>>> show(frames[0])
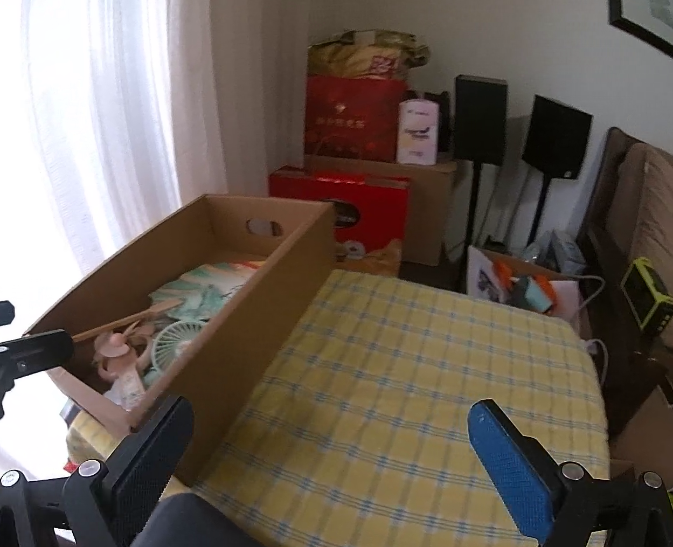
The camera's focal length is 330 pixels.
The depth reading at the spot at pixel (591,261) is 797 millimetres.
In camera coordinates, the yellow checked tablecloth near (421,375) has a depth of 353 millimetres.
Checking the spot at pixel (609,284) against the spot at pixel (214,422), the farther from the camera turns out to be the spot at pixel (609,284).
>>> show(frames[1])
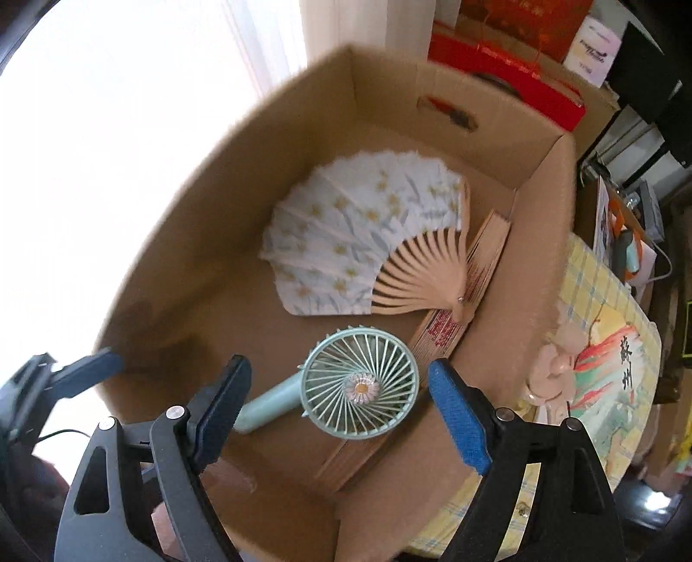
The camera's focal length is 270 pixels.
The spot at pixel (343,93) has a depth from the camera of 232 millimetres.
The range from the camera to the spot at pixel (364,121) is 281 millimetres.
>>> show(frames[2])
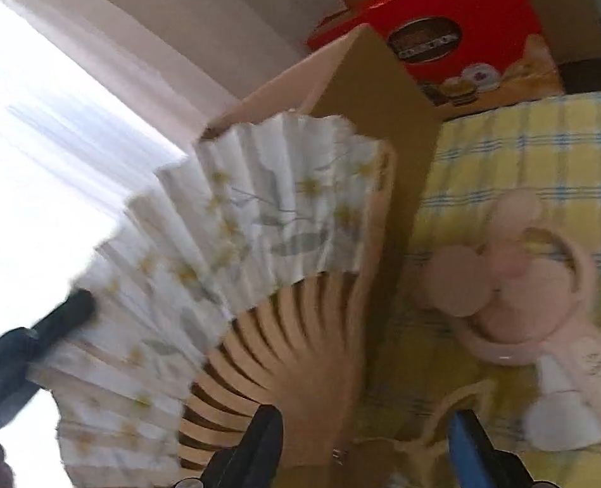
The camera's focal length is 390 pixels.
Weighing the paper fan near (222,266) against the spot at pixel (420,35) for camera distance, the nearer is the paper fan near (222,266).
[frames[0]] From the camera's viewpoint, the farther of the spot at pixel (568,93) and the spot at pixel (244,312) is the spot at pixel (568,93).
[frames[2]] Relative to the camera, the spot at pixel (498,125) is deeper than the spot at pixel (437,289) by 78 millimetres.
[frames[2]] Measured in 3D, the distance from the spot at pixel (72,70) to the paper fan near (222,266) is 349 millimetres.
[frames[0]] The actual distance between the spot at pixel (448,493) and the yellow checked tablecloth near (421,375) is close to 142 millimetres.
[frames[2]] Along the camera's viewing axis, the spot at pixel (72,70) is 345 millimetres out.
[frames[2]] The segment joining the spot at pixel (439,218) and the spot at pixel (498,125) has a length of 91 millimetres.
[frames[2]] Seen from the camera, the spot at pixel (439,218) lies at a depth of 253 millimetres.
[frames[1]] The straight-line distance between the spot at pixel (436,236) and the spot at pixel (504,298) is 82 millimetres.
